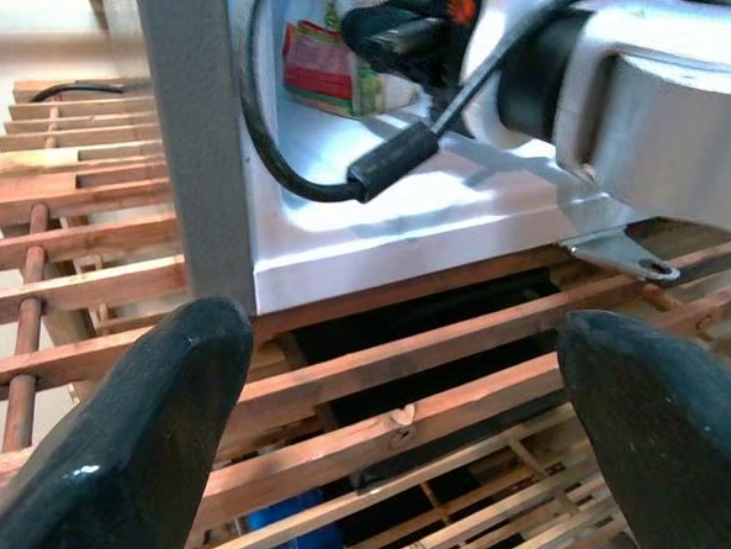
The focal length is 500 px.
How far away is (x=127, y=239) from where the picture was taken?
249 millimetres

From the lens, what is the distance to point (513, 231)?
23.0 centimetres

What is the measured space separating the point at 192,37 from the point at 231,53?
0.44 inches

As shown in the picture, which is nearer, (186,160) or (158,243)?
(186,160)

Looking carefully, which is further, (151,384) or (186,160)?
(186,160)

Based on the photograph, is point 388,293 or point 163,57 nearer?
point 163,57

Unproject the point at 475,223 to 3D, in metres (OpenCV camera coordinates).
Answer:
(0.048, -0.022, 0.219)

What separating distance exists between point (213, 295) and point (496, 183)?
133mm

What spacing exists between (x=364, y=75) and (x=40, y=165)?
0.680 feet

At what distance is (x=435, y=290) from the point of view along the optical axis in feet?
0.756

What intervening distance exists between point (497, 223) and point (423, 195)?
0.127 ft

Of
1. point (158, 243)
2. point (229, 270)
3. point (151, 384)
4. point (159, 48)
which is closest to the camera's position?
point (151, 384)

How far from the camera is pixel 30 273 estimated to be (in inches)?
8.47

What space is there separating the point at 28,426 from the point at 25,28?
483 mm

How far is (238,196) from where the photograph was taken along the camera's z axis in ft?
0.543

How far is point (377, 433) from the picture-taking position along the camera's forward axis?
16.3cm

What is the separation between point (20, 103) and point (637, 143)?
1.630ft

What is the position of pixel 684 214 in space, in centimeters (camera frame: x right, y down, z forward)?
(9.9, -1.9, 15.3)

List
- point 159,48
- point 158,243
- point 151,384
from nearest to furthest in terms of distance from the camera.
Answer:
point 151,384 < point 159,48 < point 158,243

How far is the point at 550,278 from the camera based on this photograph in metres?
0.268

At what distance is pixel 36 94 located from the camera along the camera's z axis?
0.443m

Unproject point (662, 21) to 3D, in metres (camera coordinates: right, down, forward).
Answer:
(0.086, -0.074, 0.143)

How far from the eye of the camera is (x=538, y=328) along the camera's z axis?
21.8cm
